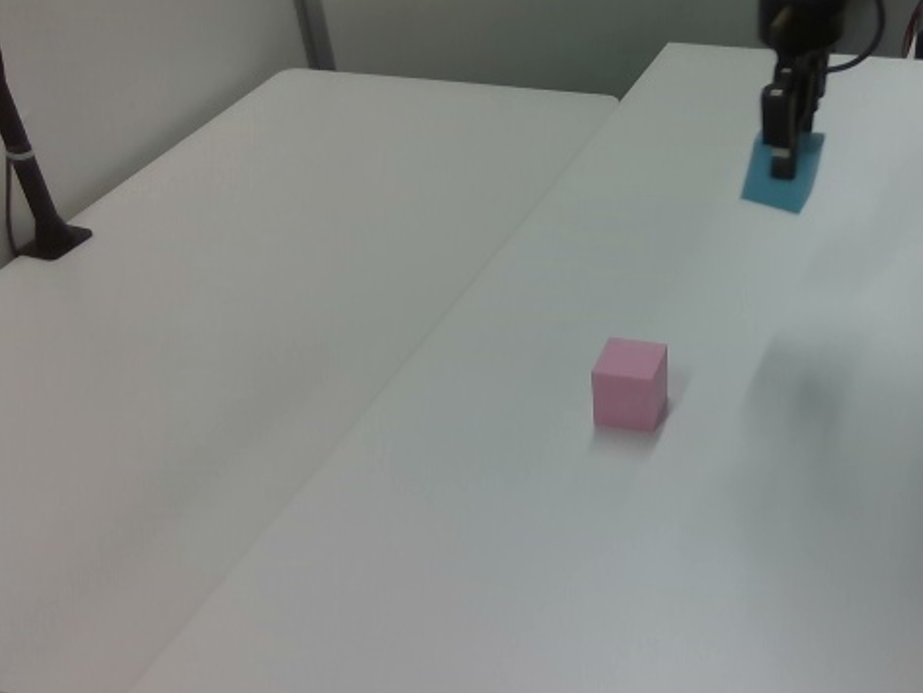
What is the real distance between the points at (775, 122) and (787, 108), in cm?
2.0
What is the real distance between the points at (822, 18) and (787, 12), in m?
0.03
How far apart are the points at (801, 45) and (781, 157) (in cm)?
11.0
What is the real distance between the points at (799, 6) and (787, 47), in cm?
3.8
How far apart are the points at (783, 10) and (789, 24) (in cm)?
1.3
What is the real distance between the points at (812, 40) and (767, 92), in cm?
5.8
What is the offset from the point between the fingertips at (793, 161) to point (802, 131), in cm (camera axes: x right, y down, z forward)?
1.1, -3.0, 0.7
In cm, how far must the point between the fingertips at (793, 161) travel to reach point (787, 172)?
4.0
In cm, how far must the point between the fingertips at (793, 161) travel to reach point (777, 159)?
4.5
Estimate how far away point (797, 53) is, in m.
1.04
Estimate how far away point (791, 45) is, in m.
1.04
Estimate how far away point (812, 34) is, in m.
1.03
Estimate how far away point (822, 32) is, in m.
1.03
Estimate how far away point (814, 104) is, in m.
1.13
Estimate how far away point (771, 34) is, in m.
1.04
